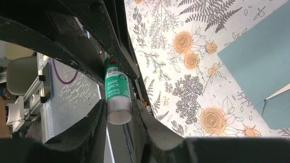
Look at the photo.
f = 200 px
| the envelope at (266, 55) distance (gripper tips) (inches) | 9.0 |
